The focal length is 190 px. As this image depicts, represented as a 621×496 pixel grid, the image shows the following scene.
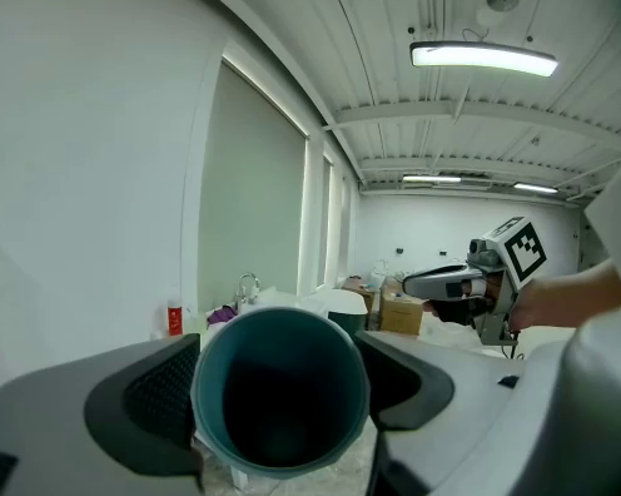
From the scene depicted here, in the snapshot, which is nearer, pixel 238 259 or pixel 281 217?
pixel 238 259

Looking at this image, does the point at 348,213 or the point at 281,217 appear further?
the point at 348,213

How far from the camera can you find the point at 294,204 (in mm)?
2118

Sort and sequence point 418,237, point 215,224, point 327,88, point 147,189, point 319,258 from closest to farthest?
point 147,189 < point 215,224 < point 327,88 < point 319,258 < point 418,237

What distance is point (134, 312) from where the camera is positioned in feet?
1.768

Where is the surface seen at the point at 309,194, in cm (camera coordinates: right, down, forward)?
(0.0, -66.8, 232.3)

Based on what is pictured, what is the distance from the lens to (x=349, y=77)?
63.02 inches

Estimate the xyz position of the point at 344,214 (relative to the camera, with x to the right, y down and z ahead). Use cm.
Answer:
(68.0, -64.6, 368.0)

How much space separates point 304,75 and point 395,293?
3.015 meters

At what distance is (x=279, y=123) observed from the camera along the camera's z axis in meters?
1.695

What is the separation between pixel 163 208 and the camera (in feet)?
2.090

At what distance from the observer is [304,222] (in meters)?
2.336

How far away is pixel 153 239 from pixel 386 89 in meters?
2.616

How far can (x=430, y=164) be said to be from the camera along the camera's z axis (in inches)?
133.08

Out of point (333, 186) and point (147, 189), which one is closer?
point (147, 189)

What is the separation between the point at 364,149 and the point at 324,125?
1373 mm

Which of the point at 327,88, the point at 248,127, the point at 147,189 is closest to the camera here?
the point at 147,189

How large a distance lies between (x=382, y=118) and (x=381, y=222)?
3.246m

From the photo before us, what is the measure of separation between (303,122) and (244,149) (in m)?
1.073

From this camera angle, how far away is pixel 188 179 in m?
0.732

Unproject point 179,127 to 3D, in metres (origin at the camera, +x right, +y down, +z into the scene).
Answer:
(-0.575, -0.553, 0.637)

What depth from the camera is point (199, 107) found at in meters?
0.707

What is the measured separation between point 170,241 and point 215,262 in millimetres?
447
